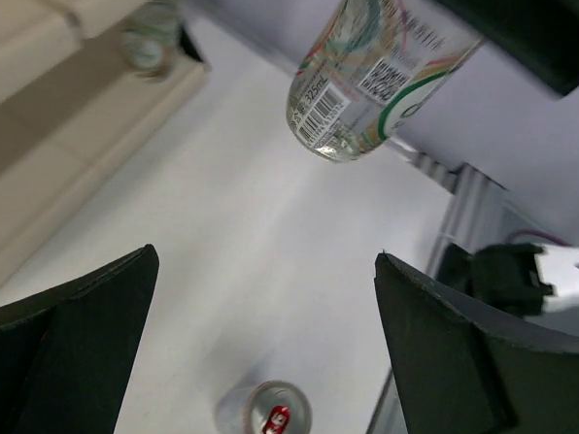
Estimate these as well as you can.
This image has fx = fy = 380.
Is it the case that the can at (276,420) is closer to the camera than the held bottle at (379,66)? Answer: no
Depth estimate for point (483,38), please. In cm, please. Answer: Point (483,38) sits about 14.5 cm away.
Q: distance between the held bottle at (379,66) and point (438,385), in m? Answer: roughly 0.128 m
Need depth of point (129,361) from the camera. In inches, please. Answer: 4.9 in, roughly.
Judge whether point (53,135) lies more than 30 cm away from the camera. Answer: yes
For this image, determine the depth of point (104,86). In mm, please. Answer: 483 mm or so.
